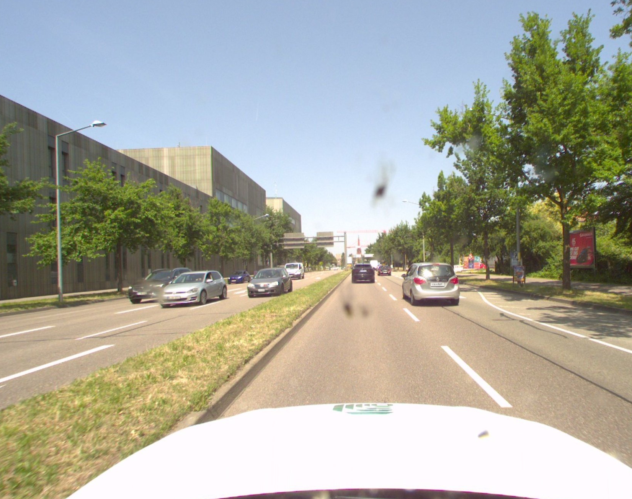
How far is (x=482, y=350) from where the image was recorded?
604 cm

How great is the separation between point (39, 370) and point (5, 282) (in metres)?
27.0

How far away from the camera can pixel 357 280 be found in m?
30.0

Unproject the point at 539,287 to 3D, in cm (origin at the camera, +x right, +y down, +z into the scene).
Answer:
(1159, 195, 1784)

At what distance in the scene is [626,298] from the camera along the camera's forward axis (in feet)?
39.0

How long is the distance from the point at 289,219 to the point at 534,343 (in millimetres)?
70465

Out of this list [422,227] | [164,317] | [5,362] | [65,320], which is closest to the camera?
[5,362]

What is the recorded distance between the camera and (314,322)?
992cm

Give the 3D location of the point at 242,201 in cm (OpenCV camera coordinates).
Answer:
(-1460, -978, 8040)

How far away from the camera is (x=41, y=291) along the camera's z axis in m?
30.3

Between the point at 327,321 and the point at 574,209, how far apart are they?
9967 millimetres

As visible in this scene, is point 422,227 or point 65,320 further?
point 422,227

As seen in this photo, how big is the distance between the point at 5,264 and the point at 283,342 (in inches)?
1122

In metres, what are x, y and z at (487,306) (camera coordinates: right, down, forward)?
(5.94, 1.94, 12.14)

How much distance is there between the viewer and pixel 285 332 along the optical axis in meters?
7.52

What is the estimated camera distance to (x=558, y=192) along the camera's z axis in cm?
1536

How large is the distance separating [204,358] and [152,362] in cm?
64

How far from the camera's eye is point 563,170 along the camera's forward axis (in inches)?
557

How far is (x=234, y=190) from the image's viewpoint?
75.6 m

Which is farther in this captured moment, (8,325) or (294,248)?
(294,248)

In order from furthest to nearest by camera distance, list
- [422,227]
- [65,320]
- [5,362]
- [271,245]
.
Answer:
[271,245]
[422,227]
[65,320]
[5,362]

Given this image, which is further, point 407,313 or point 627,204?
point 627,204

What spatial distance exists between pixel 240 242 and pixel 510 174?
157 feet
